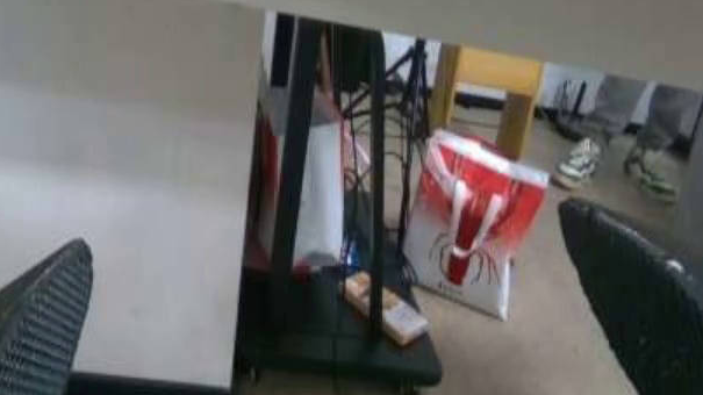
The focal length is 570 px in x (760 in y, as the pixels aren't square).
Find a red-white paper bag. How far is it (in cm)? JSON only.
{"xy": [478, 201], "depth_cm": 138.3}
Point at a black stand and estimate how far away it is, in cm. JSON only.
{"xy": [299, 325], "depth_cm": 115.5}
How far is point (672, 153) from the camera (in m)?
2.535
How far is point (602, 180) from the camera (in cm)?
242.1
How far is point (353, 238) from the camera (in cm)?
145.9
